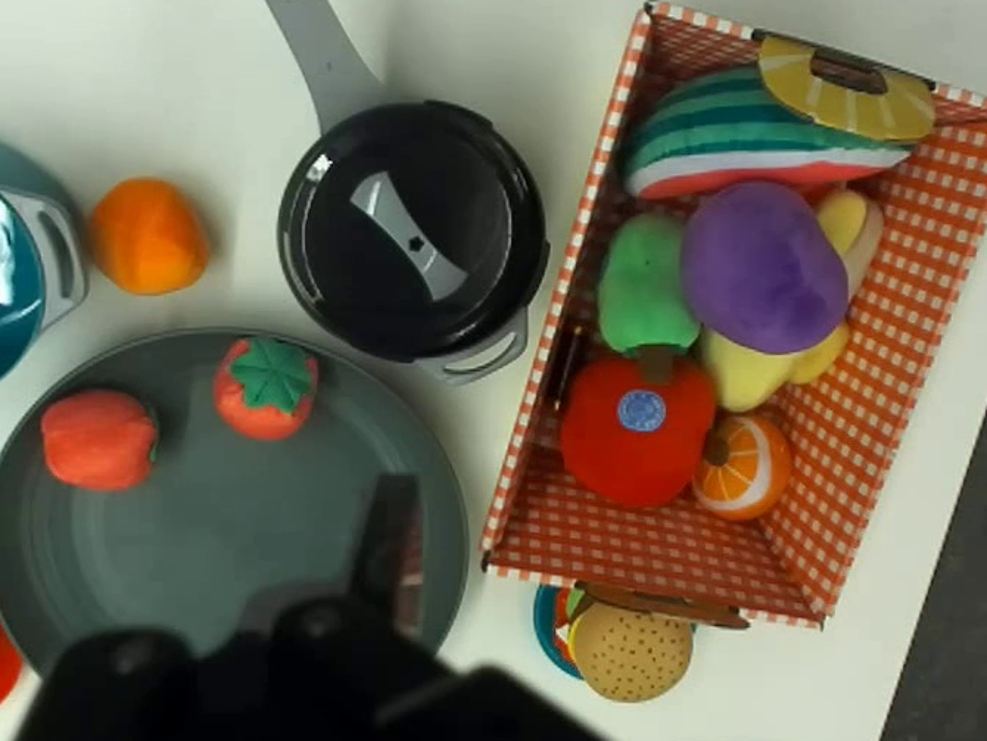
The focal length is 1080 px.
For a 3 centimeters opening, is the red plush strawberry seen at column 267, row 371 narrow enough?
no
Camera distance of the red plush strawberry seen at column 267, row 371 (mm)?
524 millimeters
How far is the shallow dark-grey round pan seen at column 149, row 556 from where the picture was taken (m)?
0.597 meters
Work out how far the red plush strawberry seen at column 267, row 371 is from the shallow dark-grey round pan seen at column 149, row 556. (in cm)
14.9 centimeters
